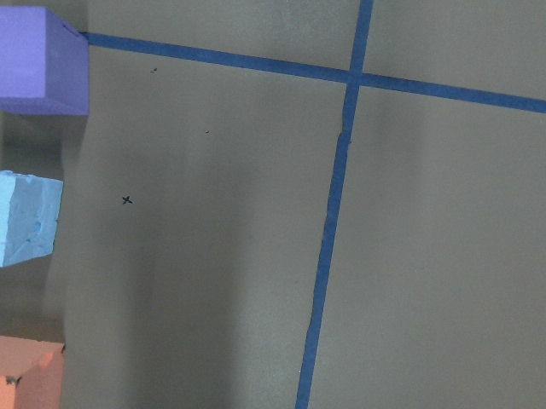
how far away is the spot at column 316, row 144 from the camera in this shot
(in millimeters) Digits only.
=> 314
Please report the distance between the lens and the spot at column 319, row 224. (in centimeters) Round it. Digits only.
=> 32
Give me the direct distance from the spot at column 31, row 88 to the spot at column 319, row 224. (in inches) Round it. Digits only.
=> 9
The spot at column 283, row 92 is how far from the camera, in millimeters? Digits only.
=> 313
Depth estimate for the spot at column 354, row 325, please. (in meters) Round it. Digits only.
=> 0.32
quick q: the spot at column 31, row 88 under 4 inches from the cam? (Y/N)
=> N
